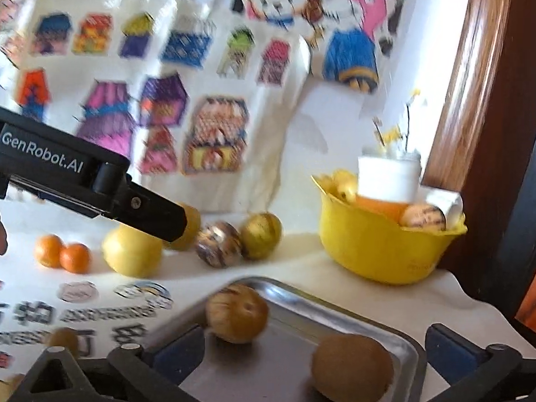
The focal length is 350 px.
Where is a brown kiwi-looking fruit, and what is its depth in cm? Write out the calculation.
Pixel: (237, 312)
Edges: (216, 293), (257, 335)
Apparent size = sqrt((257 - 216)^2 + (335 - 293)^2) = 59 px
True size ≈ 4.7 cm
Distance = focal length * true size / apparent size = 350 * 4.7 / 59 = 27.9 cm
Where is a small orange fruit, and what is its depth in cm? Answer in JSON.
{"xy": [48, 245], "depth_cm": 27.4}
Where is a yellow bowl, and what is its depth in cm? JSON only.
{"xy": [383, 251], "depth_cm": 39.4}
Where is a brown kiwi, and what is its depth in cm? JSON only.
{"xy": [352, 372], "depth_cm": 22.7}
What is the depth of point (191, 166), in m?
0.400
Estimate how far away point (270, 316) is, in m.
0.325
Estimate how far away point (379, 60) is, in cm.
47.2
